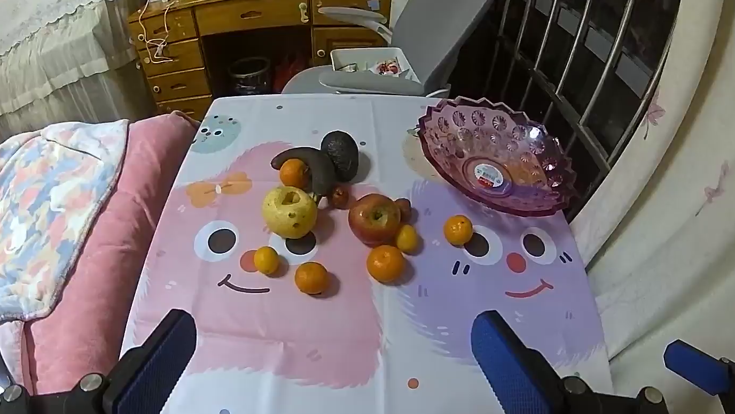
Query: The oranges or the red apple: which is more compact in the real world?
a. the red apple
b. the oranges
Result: b
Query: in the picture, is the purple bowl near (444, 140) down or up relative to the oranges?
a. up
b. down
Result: a
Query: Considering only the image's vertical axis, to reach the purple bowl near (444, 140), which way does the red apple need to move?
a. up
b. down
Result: a
